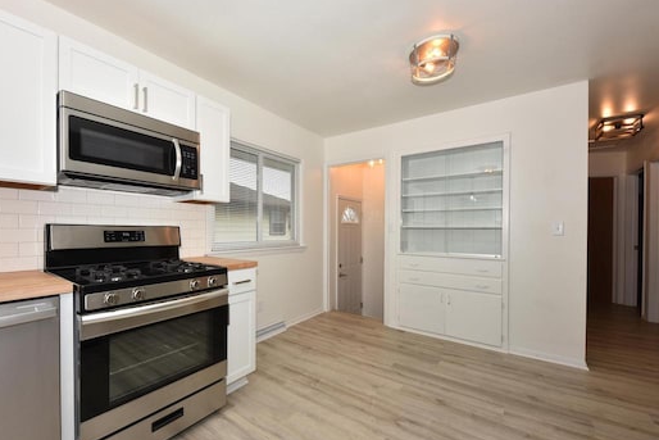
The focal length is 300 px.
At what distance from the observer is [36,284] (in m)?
1.24

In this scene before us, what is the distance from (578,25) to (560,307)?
2.27m

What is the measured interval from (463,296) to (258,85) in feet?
9.91

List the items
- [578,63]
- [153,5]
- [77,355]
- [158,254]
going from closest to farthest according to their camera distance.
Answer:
[77,355] → [153,5] → [158,254] → [578,63]

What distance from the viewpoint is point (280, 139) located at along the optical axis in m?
3.66

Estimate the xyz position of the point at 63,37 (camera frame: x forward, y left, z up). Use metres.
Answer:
(1.54, 1.45, 0.99)

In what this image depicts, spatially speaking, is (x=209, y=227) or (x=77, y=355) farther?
(x=209, y=227)

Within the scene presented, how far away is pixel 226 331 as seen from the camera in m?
1.95

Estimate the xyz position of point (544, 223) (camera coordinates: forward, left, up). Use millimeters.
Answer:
(3095, -1997, -46)

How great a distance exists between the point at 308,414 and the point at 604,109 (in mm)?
4311

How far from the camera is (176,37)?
209cm

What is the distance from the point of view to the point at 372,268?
5497mm

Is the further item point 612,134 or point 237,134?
point 612,134

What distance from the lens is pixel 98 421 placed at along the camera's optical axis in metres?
1.28

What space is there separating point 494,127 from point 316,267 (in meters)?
2.64

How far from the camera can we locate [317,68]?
2.57 metres

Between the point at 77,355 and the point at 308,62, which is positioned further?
the point at 308,62

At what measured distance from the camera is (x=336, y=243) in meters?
4.57

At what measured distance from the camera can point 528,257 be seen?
10.3 ft

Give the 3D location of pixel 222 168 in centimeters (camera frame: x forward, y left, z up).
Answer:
(244, 90, 42)

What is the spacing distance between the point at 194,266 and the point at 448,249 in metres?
2.79

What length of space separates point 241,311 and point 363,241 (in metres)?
3.48

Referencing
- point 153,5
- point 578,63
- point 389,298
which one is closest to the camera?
point 153,5
